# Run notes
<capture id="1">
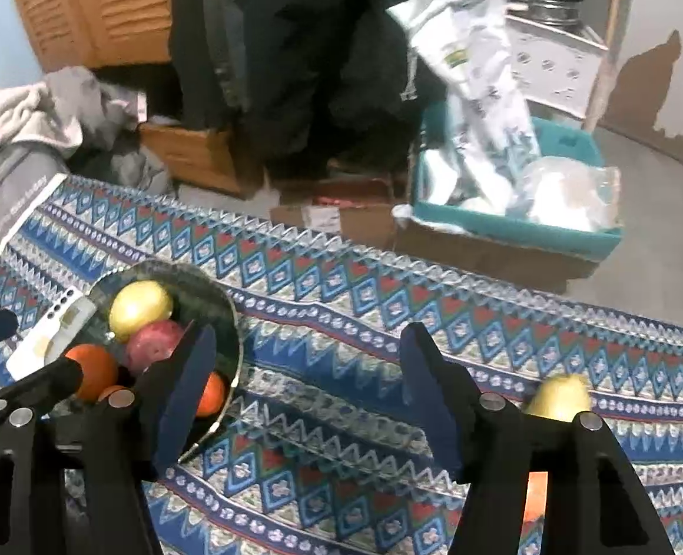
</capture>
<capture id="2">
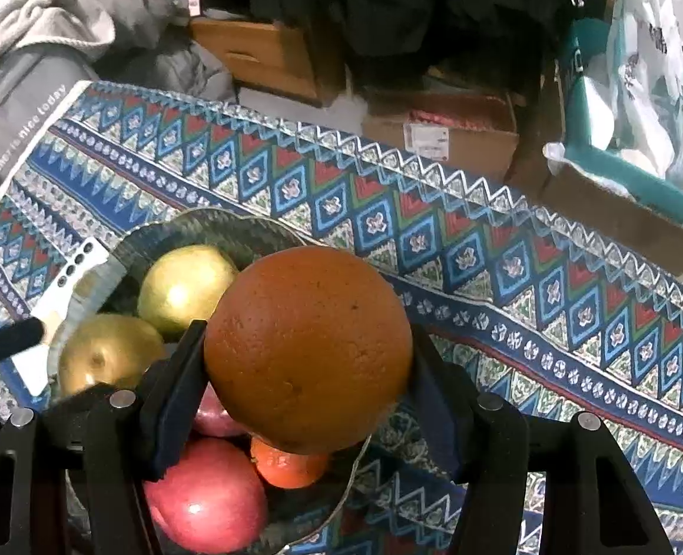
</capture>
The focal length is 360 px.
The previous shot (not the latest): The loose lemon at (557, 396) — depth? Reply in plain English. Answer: I'd say 269 millimetres.
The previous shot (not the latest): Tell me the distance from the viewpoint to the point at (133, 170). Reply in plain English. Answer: The camera is 844 millimetres from the point at (133, 170).
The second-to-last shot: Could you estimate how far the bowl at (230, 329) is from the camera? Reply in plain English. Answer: The bowl at (230, 329) sits about 347 millimetres away.
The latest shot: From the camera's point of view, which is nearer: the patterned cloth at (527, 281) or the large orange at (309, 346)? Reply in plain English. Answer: The large orange is the nearer one.
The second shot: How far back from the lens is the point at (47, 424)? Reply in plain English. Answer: Close to 61 millimetres.
